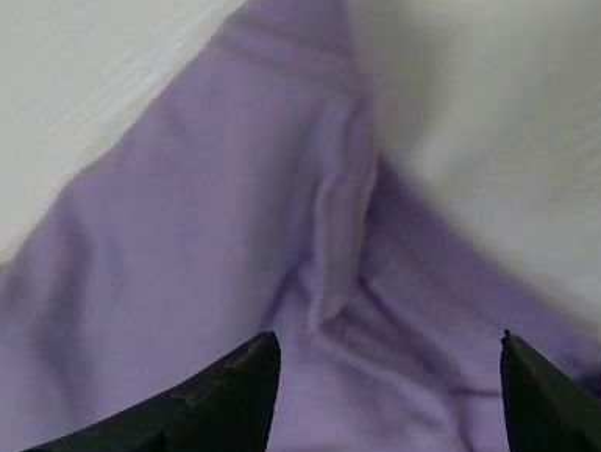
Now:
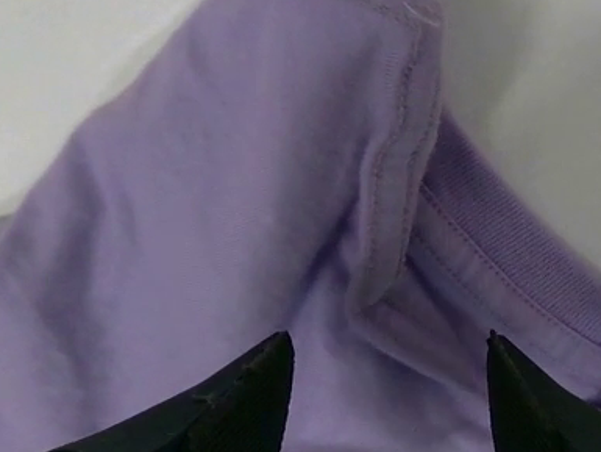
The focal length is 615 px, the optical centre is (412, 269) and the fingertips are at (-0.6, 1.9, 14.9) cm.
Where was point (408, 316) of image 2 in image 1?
[362, 326]
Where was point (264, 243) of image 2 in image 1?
[237, 273]
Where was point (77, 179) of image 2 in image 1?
[69, 228]
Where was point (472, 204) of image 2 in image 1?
[407, 227]
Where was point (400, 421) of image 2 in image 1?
[361, 419]
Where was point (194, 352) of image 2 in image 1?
[176, 369]
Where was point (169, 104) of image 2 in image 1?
[151, 160]
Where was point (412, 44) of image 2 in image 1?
[350, 106]
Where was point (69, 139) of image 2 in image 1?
[59, 196]
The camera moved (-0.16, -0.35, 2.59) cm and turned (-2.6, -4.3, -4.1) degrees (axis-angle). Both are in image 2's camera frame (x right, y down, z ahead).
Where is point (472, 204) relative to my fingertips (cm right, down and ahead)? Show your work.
Same point in image 1: (407, 227)
Lens distortion: small
Corrected for the turn = (407, 227) rotated by (2.6, 4.3, 4.1) degrees = (457, 200)
Shift in x = 457 - 472 = -15 px
Pixels from centre = 457 - 412 = 45 px
Depth = (focal length * move right - pixels from centre * move ahead) / shift = (615 * (-0.16) - 45 * 2.59) / (-15) = (-98.4 - 116.55) / (-15) = -214.95 / (-15) = 14.3 cm
Right of the camera = (x - centre x) * depth / focal length = (472 - 412) * 14.3 / 615 = 1.4 cm
Down from the camera = (y - centre y) * depth / focal length = (204 - 269) * 14.3 / 615 = -1.5 cm
From the fingertips = (right, down, depth) - fingertips = (1.4, -1.5, 14.3) - (-0.6, 1.9, 14.9) = (2.0, -3.4, -0.6) cm
Between the fingers? no
